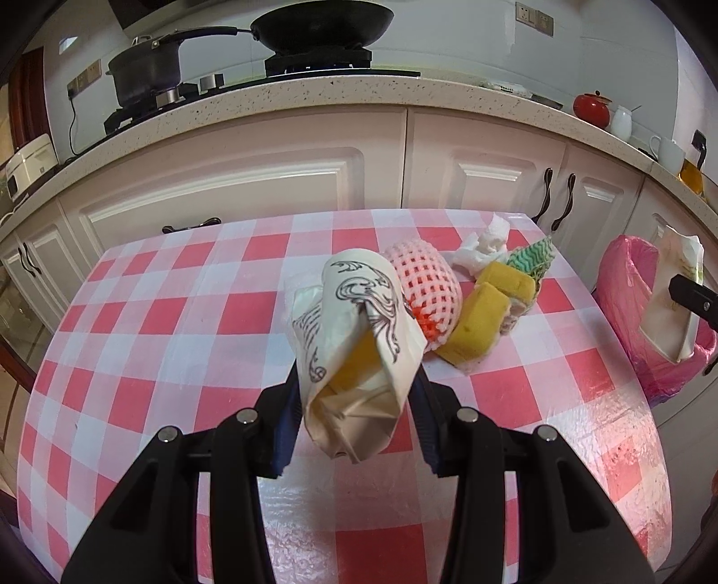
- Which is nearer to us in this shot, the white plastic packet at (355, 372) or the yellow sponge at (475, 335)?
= white plastic packet
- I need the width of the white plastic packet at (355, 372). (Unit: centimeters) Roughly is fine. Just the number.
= 4
